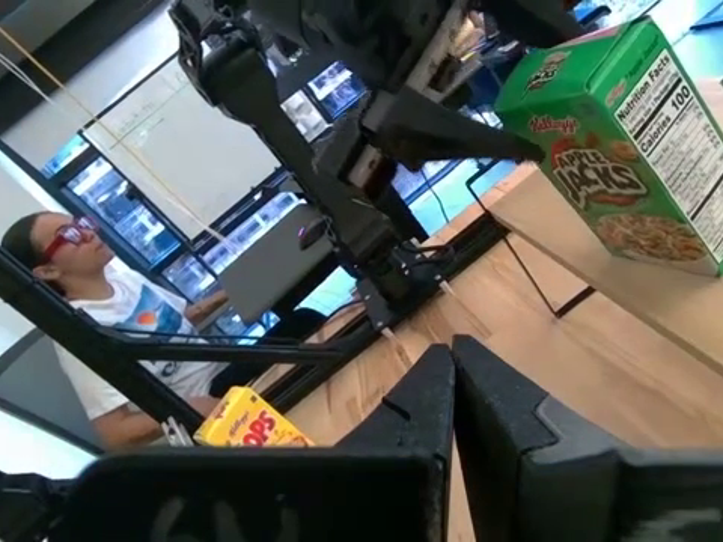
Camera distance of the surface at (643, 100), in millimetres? Around 181 millimetres.
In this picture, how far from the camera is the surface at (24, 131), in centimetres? The depth is 300.5 centimetres.
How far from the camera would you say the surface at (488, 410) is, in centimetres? Around 7.1 centimetres.
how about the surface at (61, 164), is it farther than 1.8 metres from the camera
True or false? True
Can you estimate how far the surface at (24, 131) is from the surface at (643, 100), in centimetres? Around 358.0 centimetres.
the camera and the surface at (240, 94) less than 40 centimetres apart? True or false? False
